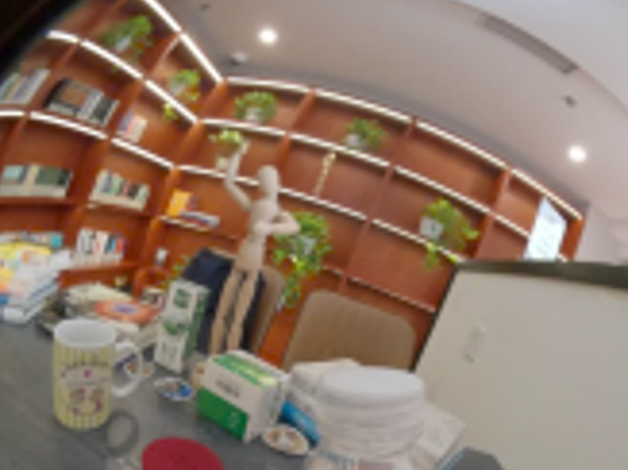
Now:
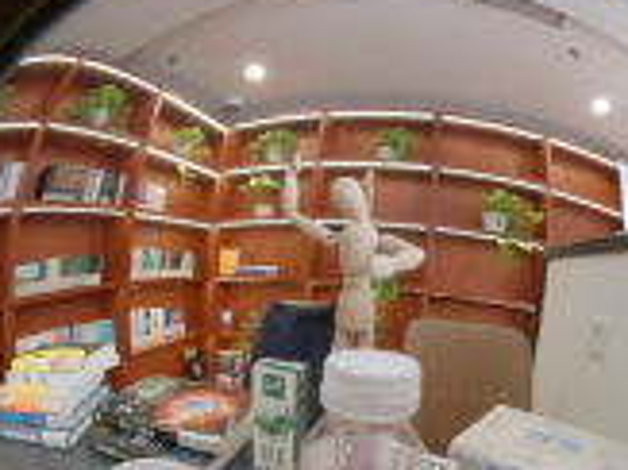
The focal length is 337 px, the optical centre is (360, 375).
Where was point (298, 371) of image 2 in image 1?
[201, 293]
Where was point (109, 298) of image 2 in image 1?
[66, 213]
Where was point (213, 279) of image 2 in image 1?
[159, 217]
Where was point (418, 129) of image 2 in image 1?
[390, 126]
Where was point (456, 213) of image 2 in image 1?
[397, 212]
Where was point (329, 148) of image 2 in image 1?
[303, 122]
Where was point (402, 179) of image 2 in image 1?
[358, 167]
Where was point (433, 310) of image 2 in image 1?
[348, 292]
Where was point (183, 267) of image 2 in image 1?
[136, 199]
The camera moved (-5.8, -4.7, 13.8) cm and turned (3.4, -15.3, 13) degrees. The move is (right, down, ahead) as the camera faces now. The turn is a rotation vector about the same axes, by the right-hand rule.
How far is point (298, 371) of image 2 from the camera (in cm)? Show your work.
Same point in image 1: (201, 293)
Lens distortion: too large to triangulate
Depth by eye ≈ 34.7 cm
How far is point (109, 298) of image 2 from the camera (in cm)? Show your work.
Same point in image 1: (66, 213)
Lens distortion: too large to triangulate
Depth by eye ≈ 151.1 cm
